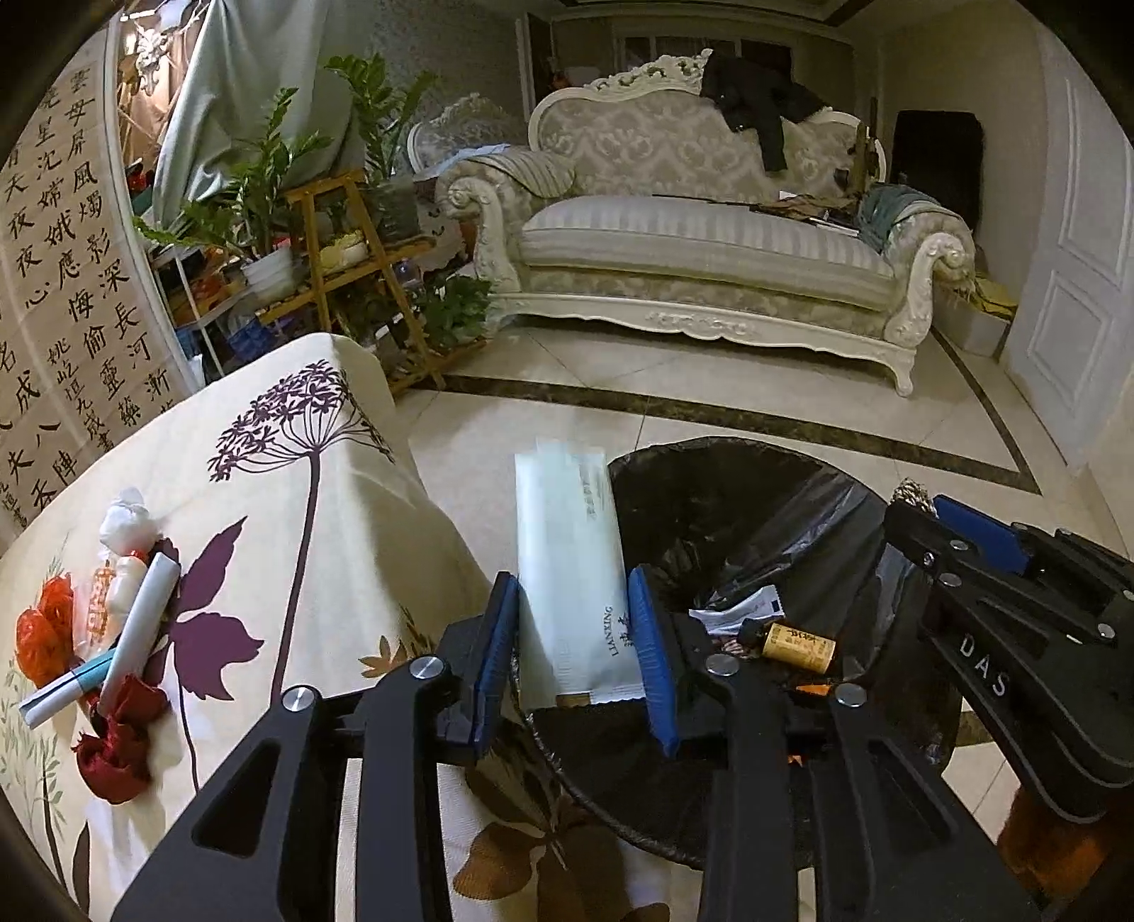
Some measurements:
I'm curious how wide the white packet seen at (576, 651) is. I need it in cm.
~3 cm.
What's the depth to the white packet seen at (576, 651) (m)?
~0.11 m.
